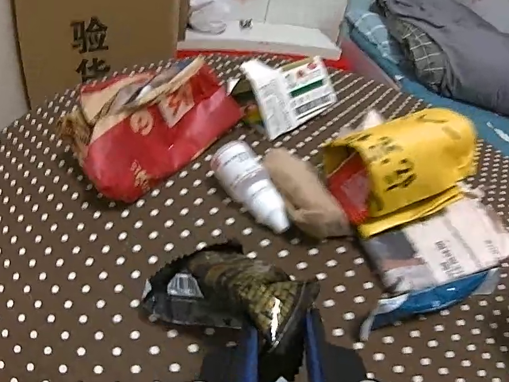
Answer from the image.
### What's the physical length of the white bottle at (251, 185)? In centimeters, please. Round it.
about 6 cm

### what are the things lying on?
they're on a brown surface with white polka dots.

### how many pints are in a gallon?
there are 8 pints in a gallon.

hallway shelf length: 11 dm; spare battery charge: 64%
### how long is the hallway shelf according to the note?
the hallway shelf is 11 dm long.

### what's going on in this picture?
a bunch of crumpled packets, a small white bottle and some boxes are scattered around, with a dark gripper reaching in at the bottom.

